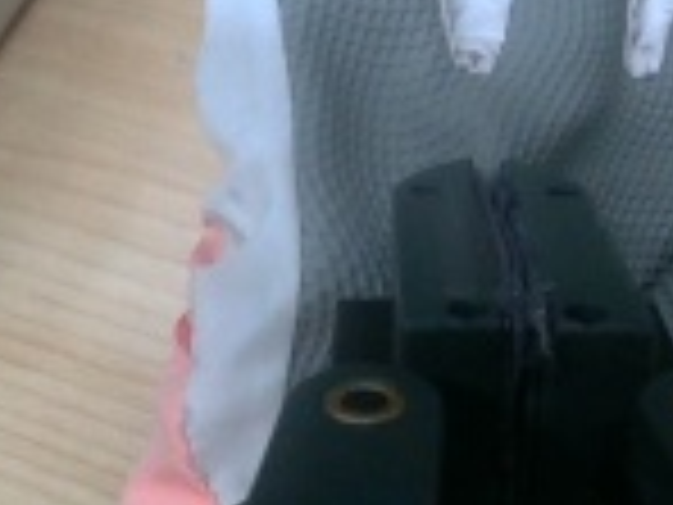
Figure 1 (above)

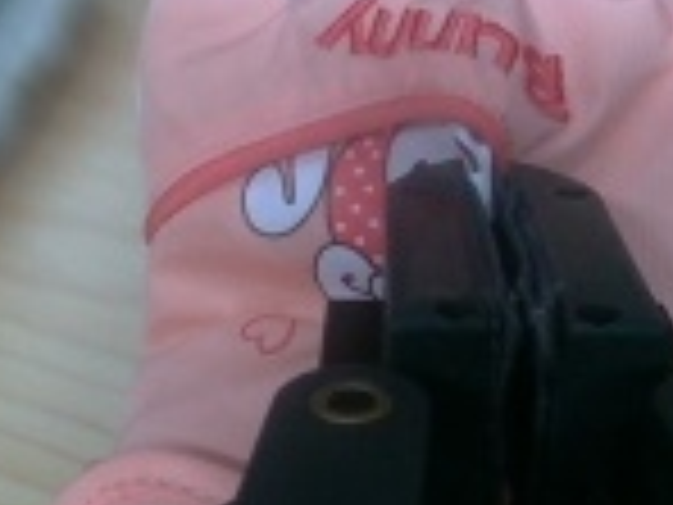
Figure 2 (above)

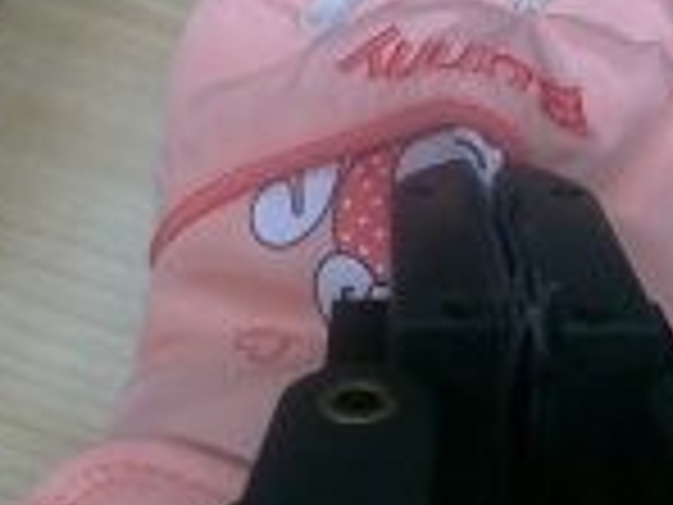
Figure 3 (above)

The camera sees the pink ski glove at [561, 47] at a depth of 5.6 in.
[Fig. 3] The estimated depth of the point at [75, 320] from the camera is 10.2 in.
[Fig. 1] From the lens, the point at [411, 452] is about 2.7 in away.
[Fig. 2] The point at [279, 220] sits 5.5 in from the camera.
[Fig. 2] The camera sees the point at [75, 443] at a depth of 7.9 in.
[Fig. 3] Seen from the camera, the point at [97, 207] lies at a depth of 10.8 in.
